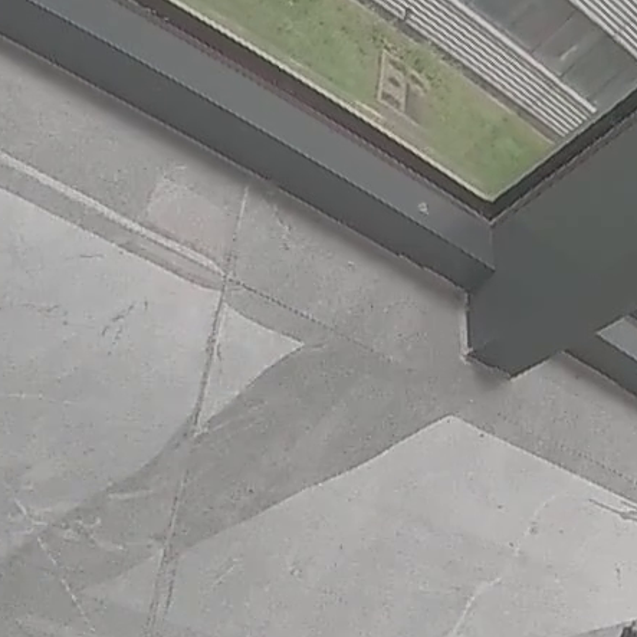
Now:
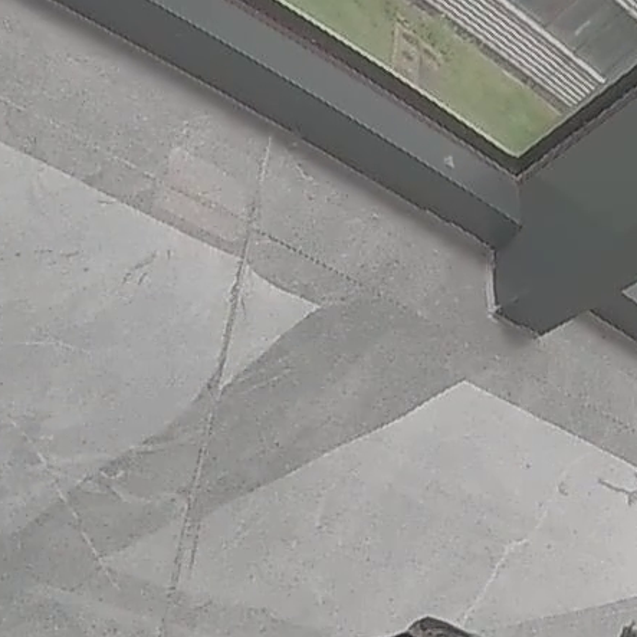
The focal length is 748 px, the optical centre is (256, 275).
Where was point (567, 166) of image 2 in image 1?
[544, 207]
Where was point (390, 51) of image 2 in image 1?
[365, 100]
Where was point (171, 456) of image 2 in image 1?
[148, 503]
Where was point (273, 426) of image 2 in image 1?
[248, 472]
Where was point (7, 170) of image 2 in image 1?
out of view
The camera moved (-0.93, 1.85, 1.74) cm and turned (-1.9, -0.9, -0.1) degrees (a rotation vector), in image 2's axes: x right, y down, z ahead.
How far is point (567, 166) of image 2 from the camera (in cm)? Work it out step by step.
In image 1: (544, 207)
Lens distortion: too large to triangulate
Depth: about 67.7 cm
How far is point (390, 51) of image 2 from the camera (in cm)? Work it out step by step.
In image 1: (365, 100)
Lens distortion: too large to triangulate
Depth: about 67.3 cm
